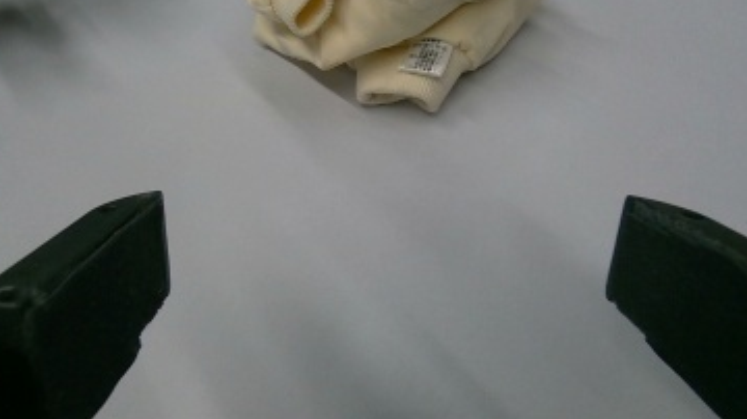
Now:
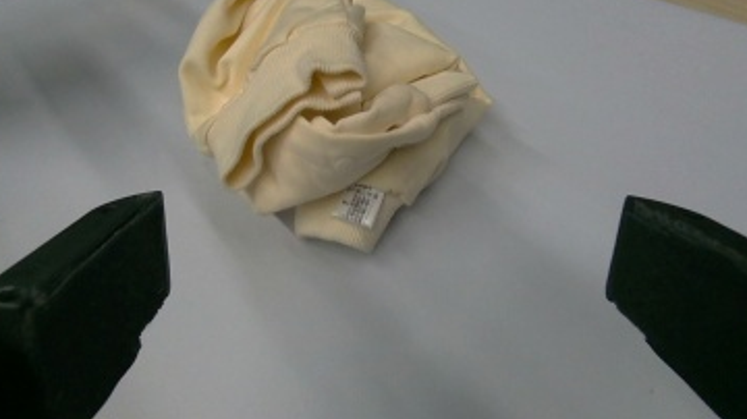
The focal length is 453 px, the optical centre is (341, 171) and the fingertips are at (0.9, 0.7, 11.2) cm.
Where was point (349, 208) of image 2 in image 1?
[417, 60]
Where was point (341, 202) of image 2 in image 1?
[409, 56]
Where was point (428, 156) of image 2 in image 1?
[496, 17]
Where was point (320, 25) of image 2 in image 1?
out of view
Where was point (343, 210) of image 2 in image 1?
[410, 62]
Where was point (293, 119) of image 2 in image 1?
out of view
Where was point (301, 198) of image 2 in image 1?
[372, 43]
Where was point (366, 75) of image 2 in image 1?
out of view
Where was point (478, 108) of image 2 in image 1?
out of view
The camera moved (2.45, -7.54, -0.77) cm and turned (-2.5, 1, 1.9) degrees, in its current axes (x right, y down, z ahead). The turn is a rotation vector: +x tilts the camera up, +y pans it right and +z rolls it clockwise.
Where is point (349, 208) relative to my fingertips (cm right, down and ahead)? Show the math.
Same point in image 1: (417, 60)
Lens distortion: small
Corrected for the turn = (417, 60) rotated by (2.5, -1, -1.9) degrees = (406, 37)
Disparity in y = 37 - 208 = -171 px
Pixels from centre = 37 - 171 = -134 px
Depth = (focal length * move down - pixels from centre * move ahead) / disparity = (453 * (-7.54) - (-134) * (-0.77)) / (-171) = (-3415.62 - 103.18) / (-171) = -3518.8 / (-171) = 20.6 cm
Right of the camera = (x - centre x) * depth / focal length = (349 - 341) * 20.6 / 453 = 0.4 cm
Down from the camera = (y - centre y) * depth / focal length = (208 - 171) * 20.6 / 453 = 1.7 cm
Offset = (right, down, depth) - fingertips = (0.4, 1.7, 20.6) - (0.9, 0.7, 11.2) = (-0.5, 1.0, 9.4) cm
Between the fingers? no
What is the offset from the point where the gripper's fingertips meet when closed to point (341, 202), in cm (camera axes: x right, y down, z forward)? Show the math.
Same point in image 1: (409, 56)
Lens distortion: small
Corrected for the turn = (409, 56) rotated by (2.5, -1, -1.9) degrees = (398, 33)
Disparity in y = 33 - 202 = -169 px
Pixels from centre = 33 - 171 = -138 px
Depth = (focal length * move down - pixels from centre * move ahead) / disparity = (453 * (-7.54) - (-138) * (-0.77)) / (-169) = (-3415.62 - 106.26) / (-169) = -3521.88 / (-169) = 20.8 cm
Right of the camera = (x - centre x) * depth / focal length = (341 - 341) * 20.8 / 453 = 0.0 cm
Down from the camera = (y - centre y) * depth / focal length = (202 - 171) * 20.8 / 453 = 1.4 cm
Offset = (right, down, depth) - fingertips = (0.0, 1.4, 20.8) - (0.9, 0.7, 11.2) = (-0.9, 0.7, 9.6) cm
Between the fingers? no
